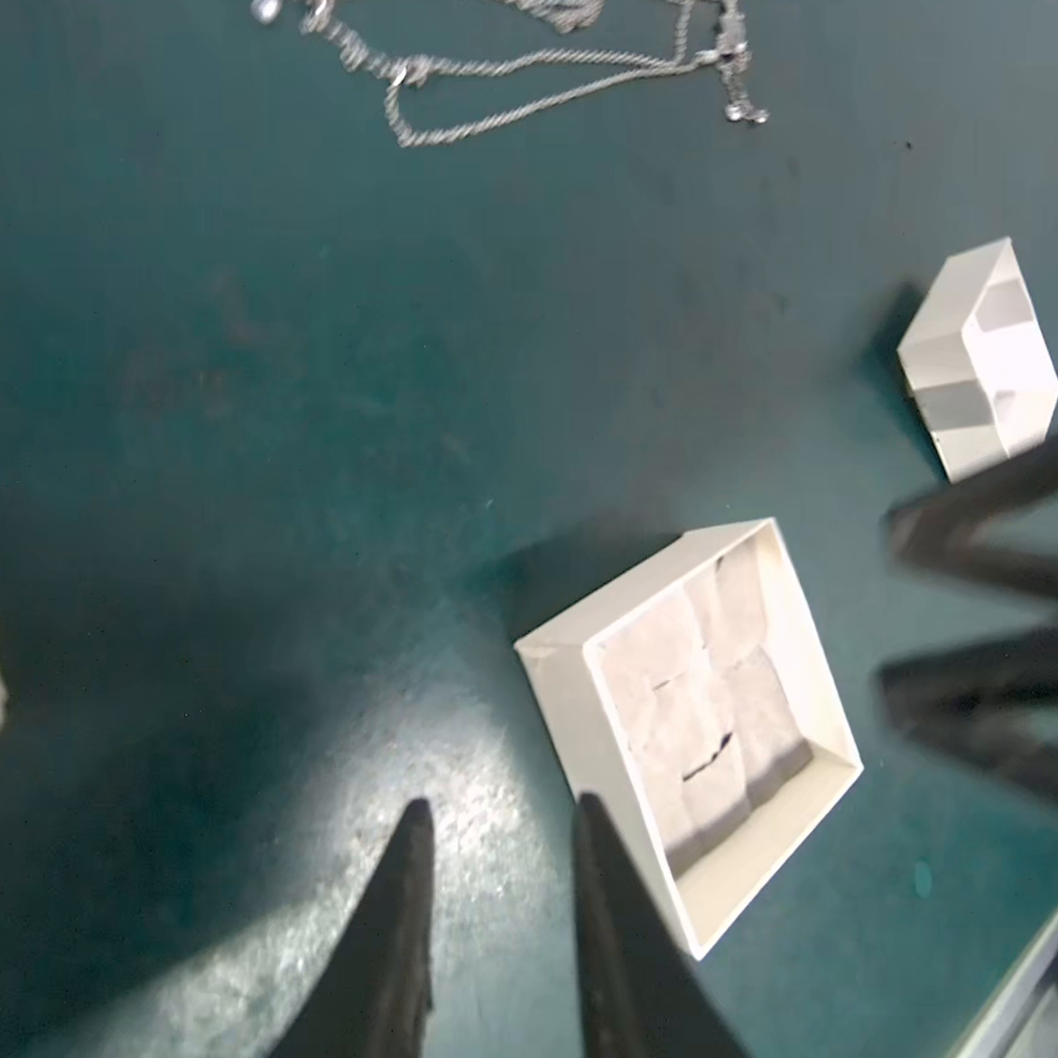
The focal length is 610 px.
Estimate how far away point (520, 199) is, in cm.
18.1
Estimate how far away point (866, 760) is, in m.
0.217
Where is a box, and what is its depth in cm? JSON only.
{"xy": [574, 654], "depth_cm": 13.5}
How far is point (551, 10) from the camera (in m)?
0.198
